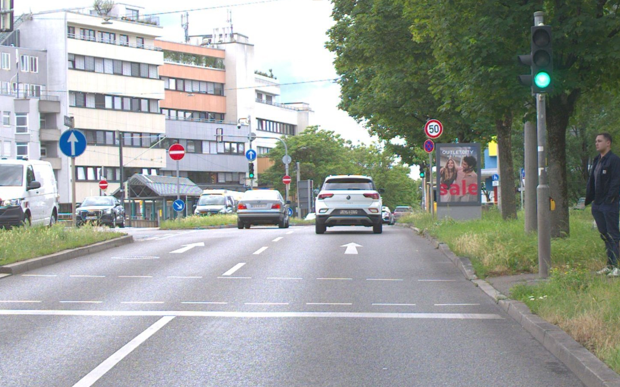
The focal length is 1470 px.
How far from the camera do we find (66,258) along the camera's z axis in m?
23.6

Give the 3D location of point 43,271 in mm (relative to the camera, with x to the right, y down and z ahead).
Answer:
(-3951, 1156, 21852)

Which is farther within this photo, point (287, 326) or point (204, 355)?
point (287, 326)

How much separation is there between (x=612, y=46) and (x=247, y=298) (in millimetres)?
8510

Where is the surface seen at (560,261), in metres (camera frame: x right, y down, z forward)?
(3.21, 0.86, 18.83)

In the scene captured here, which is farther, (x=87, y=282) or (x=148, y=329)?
(x=87, y=282)

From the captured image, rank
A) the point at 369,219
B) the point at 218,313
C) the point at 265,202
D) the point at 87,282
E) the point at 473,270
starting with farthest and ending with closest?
the point at 265,202 > the point at 369,219 > the point at 473,270 > the point at 87,282 > the point at 218,313

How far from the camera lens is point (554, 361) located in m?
11.5

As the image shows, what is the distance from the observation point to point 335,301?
55.3ft

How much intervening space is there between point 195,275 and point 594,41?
23.1 ft

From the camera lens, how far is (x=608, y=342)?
11338 mm

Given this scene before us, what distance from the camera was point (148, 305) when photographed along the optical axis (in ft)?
53.8

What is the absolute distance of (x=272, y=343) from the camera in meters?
12.6

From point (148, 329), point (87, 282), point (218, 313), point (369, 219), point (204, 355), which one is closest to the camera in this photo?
point (204, 355)

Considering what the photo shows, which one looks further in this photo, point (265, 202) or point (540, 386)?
point (265, 202)

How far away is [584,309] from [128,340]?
4239 millimetres

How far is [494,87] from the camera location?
23.5 metres

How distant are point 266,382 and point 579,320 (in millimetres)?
3881

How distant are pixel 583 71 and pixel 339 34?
42.2 ft

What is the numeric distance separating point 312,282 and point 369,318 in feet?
16.8

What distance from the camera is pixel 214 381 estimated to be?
34.1 ft

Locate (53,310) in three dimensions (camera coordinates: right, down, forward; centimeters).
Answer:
(-274, 124, 1578)

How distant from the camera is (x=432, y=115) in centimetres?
5773
